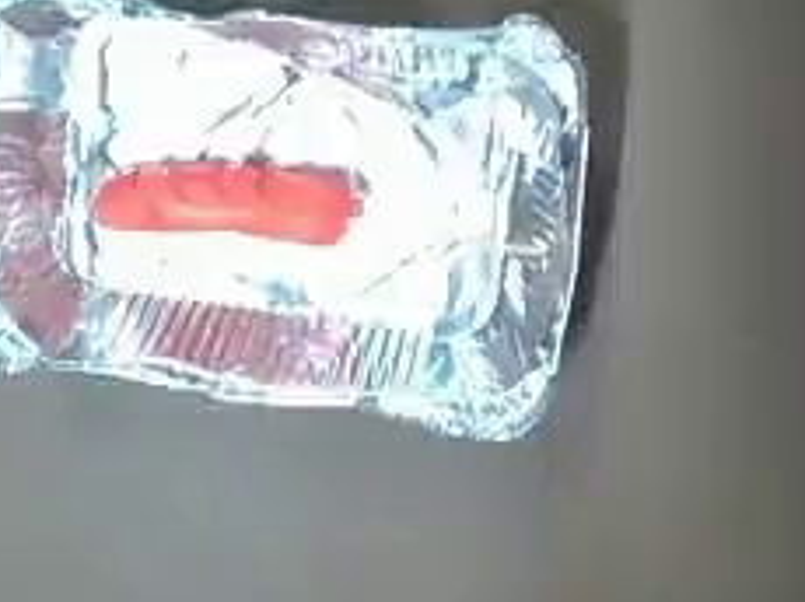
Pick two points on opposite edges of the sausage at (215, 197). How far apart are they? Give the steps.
Real size ≈ 9.8 cm
Edges: (100, 189), (359, 209)
Size in pixels = √((359 - 100)² + (209 - 189)²) = 260 px
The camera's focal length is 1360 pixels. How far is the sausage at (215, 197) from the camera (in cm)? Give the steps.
Distance = focal length × real size / size in pixels = 1360 × 9.8 / 260 = 51.3 cm
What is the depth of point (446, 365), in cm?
52.2
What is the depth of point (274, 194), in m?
0.52
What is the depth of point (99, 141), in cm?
52.2
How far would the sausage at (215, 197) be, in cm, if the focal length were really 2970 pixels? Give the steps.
Distance = focal length × real size / size in pixels = 2970 × 9.8 / 260 = 111.9 cm
